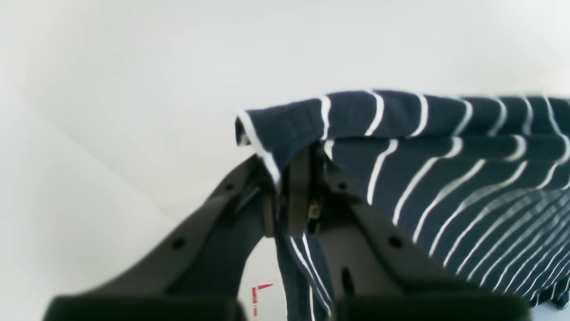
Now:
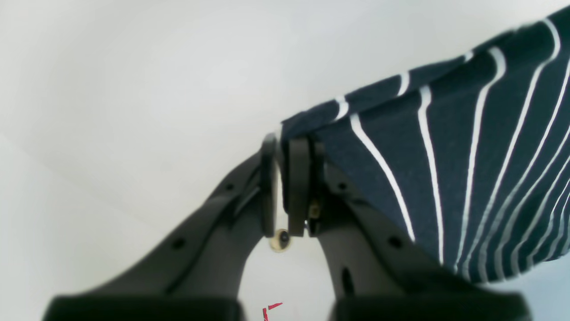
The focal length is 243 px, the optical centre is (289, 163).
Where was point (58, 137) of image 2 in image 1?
[72, 97]
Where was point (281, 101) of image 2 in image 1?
[298, 88]
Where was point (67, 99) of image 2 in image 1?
[87, 58]
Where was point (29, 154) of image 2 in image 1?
[41, 111]
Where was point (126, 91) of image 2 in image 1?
[147, 58]
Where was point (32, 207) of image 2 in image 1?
[38, 163]
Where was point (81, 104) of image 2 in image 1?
[100, 65]
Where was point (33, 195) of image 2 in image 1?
[40, 152]
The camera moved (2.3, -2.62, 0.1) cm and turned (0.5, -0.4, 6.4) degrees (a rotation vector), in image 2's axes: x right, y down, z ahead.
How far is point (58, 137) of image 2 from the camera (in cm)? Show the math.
In image 1: (72, 97)
Lens distortion: small
Corrected for the turn = (72, 97) rotated by (-0.5, 0.4, -6.4) degrees = (70, 124)
Shift in y = 124 - 137 = -13 px
Pixels from centre = 124 - 163 = -39 px
Depth = (focal length * move down - pixels from centre * move ahead) / shift = (243 * (-2.62) - (-39) * 0.1) / (-13) = (-636.66 - (-3.9)) / (-13) = -632.76 / (-13) = 48.7 cm
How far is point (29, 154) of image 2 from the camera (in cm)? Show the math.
In image 1: (41, 111)
Lens distortion: too large to triangulate
Depth by eye ≈ 49.1 cm
